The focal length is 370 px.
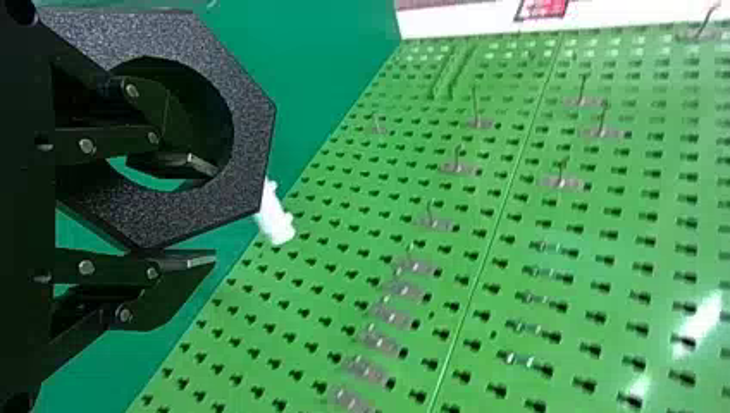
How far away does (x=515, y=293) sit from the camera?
589mm

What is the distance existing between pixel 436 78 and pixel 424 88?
5.2 centimetres

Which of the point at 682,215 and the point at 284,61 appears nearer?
the point at 682,215

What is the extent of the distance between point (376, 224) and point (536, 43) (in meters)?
0.706

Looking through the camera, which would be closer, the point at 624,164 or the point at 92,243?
the point at 92,243

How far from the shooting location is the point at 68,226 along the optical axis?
55.7cm

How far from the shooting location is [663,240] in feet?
1.877

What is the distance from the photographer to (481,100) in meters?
0.926

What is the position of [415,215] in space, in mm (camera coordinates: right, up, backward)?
(99, -12, -752)

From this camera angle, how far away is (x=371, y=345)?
0.604 meters

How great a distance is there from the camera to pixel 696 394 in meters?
0.445

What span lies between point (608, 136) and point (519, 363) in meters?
0.496

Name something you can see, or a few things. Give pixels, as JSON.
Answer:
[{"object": "nut", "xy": [250, 129]}]

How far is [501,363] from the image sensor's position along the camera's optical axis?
1.738 ft

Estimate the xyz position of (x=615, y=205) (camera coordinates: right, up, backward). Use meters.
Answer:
(0.428, 0.007, -0.635)

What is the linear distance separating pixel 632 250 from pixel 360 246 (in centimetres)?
46.0

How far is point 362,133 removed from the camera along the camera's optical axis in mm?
984

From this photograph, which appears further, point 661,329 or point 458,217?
point 458,217
